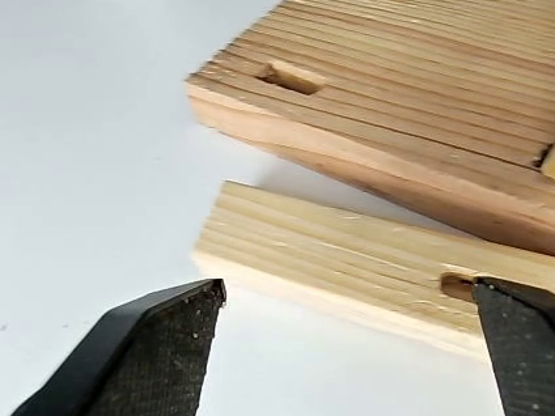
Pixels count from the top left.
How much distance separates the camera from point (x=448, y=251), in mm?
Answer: 138 mm
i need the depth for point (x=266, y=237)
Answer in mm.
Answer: 162 mm
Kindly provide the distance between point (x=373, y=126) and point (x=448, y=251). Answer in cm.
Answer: 7.0 cm
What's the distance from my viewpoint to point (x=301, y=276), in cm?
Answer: 14.6 cm
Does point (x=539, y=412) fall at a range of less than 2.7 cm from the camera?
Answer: no
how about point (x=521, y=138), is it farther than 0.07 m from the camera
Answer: yes
